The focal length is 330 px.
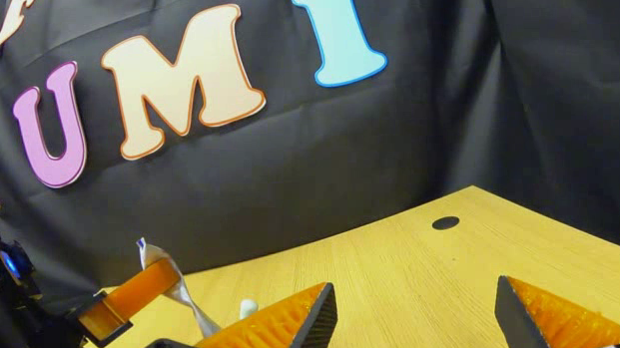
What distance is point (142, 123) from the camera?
687mm

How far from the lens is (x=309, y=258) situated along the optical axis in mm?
629

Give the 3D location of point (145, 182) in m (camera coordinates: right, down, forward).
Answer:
(-0.409, 0.031, 0.706)

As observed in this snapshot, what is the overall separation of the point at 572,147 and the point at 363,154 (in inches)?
19.18

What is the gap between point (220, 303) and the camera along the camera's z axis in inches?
21.62

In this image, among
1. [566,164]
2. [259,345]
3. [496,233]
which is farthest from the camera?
[566,164]

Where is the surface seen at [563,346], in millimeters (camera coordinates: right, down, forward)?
(73, 68, 64)

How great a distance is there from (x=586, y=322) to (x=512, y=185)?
2.439ft

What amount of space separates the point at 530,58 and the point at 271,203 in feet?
2.352

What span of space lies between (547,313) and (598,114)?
0.628 metres

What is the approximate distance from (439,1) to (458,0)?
6.4 centimetres

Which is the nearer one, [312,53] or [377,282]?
[377,282]

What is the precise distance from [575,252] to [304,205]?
0.550m

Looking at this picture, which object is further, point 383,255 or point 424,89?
point 424,89

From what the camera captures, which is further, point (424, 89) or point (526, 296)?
point (424, 89)

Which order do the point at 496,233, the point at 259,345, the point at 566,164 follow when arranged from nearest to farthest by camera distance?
the point at 259,345 → the point at 496,233 → the point at 566,164

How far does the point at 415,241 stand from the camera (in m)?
0.529

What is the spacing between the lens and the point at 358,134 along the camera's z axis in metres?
0.699

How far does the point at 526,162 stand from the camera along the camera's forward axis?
2.222 ft

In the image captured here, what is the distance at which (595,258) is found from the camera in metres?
0.263

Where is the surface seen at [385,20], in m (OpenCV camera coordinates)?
(0.158, -0.415, 0.669)

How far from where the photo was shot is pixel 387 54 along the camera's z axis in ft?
2.225

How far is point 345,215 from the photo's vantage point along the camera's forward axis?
73.1cm
